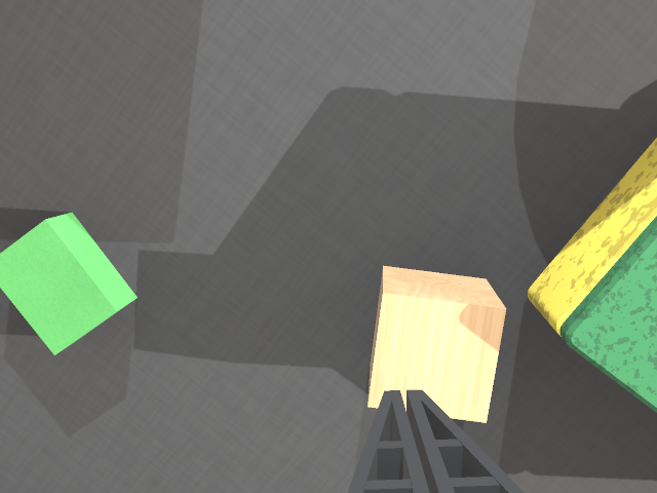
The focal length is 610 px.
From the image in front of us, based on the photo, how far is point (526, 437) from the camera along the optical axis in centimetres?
17.7

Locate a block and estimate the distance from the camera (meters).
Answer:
[436,340], 0.144 meters

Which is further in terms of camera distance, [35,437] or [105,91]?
[35,437]

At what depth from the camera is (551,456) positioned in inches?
6.98

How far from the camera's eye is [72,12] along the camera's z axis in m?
0.166

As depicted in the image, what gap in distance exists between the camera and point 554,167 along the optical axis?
16.2 cm

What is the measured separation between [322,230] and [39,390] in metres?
0.100

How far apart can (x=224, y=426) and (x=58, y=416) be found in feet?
0.169

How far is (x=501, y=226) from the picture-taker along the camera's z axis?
0.166 meters

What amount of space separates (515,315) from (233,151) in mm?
92

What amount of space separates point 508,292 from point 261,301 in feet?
0.231

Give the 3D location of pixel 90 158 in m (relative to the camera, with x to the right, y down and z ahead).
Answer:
(-0.067, -0.025, 0.173)

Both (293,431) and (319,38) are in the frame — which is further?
(293,431)

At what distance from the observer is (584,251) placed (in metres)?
0.150

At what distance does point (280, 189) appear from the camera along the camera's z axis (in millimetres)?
170

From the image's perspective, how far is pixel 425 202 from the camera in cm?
16.7

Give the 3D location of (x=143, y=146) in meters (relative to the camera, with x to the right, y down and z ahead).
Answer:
(-0.051, -0.028, 0.171)

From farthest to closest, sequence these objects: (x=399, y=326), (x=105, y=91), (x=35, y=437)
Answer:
(x=35, y=437)
(x=105, y=91)
(x=399, y=326)
